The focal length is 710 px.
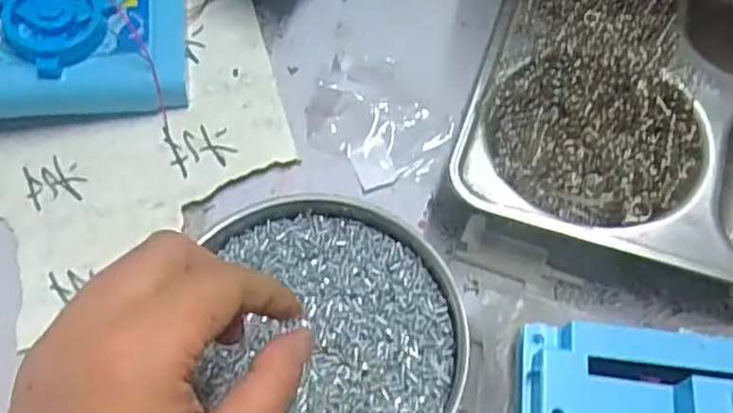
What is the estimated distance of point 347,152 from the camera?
37.3 centimetres

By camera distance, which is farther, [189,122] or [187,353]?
[189,122]

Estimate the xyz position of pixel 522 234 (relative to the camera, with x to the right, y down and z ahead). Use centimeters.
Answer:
(7.4, 1.3, 33.9)

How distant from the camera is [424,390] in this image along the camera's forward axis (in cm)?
30.6

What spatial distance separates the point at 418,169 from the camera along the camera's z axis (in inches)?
14.44

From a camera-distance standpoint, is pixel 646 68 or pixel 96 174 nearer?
pixel 646 68

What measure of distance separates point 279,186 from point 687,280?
20.1cm

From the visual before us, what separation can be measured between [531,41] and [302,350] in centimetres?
19.3

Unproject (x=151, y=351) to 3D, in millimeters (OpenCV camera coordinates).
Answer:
(-64, 43, 211)

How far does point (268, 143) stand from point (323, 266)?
7.9 cm

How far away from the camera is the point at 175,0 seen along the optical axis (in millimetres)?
391

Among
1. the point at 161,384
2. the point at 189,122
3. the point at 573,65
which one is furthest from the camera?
the point at 189,122

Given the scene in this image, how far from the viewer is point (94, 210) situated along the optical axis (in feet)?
1.166

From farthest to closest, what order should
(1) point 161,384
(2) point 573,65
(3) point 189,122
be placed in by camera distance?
(3) point 189,122 → (2) point 573,65 → (1) point 161,384

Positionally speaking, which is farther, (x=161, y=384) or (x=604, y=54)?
(x=604, y=54)

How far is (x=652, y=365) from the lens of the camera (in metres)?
0.253

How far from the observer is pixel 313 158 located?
0.372 m

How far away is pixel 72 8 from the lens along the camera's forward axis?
14.15 inches

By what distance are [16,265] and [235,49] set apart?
0.161 m

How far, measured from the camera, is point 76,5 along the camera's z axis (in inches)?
14.23

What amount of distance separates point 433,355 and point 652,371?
0.305 feet

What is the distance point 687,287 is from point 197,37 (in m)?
0.288

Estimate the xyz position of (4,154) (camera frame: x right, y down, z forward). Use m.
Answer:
(-0.191, -0.027, 0.375)
